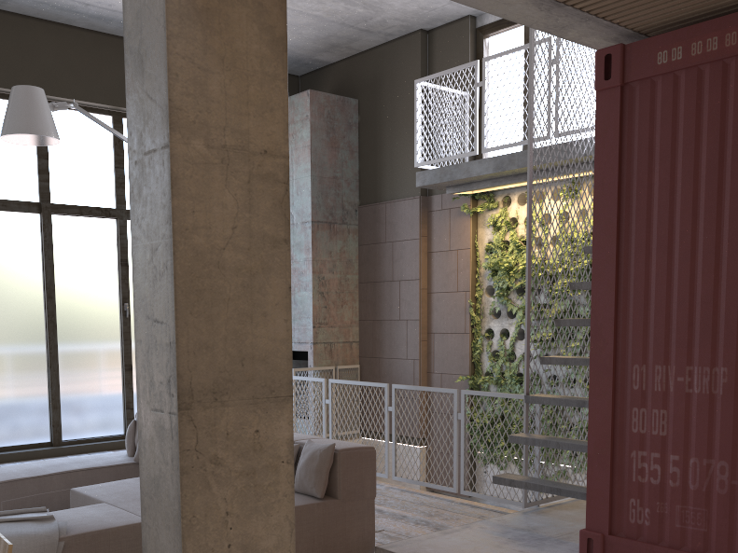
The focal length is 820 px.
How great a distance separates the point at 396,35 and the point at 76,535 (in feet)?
26.2

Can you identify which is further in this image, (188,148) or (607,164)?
(607,164)

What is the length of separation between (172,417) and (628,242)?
308 cm

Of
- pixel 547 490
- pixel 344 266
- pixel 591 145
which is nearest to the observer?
pixel 547 490

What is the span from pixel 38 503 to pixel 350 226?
608 cm

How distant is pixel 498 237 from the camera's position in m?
9.76

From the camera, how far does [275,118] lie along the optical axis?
3291 mm

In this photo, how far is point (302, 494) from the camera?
5267 mm

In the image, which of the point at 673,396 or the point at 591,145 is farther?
the point at 591,145

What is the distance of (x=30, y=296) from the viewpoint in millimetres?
9731

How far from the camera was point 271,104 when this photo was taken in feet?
10.8

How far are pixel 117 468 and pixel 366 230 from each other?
17.9 ft

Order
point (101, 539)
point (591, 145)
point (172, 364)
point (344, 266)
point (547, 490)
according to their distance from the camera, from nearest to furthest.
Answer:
point (172, 364) → point (101, 539) → point (547, 490) → point (591, 145) → point (344, 266)

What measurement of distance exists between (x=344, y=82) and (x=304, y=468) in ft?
24.4

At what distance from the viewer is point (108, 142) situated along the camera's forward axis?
34.6ft

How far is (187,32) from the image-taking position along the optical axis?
3050mm

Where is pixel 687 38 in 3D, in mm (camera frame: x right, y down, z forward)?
(1706, -1256, 4744)

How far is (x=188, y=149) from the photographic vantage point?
9.93 feet

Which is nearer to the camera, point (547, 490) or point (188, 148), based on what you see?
point (188, 148)

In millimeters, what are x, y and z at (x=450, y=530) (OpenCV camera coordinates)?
(596, 1832, 5777)

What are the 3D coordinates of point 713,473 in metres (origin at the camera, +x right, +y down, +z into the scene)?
(1.90, 1.08, 4.48)

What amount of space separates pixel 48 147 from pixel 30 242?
3.85 ft

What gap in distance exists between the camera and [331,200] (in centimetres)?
1100
